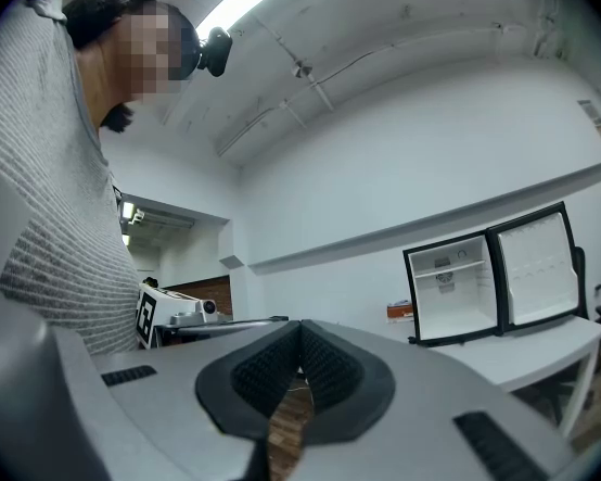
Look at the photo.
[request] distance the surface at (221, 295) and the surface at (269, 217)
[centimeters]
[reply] 176.0 cm
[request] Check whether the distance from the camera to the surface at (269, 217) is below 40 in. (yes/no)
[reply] No
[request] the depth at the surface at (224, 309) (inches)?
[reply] 103.6 in
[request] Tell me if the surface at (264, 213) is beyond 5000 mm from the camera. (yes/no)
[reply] No
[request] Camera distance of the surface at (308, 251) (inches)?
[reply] 68.9 in
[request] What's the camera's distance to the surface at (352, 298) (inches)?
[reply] 58.6 in
